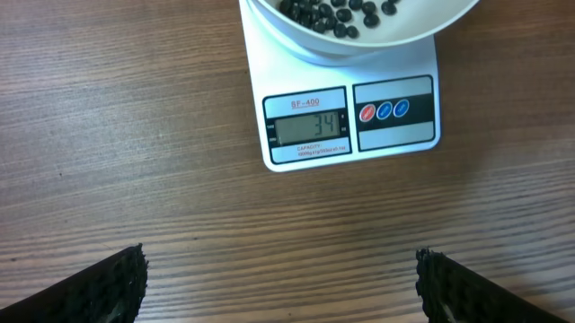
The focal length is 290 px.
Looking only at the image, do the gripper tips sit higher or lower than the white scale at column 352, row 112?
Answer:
Lower
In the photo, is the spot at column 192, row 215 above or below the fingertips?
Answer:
Above
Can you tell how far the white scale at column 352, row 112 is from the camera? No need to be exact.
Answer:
0.24 meters
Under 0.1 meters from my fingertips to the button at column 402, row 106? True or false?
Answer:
False
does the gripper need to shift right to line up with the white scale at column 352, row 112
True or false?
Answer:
True
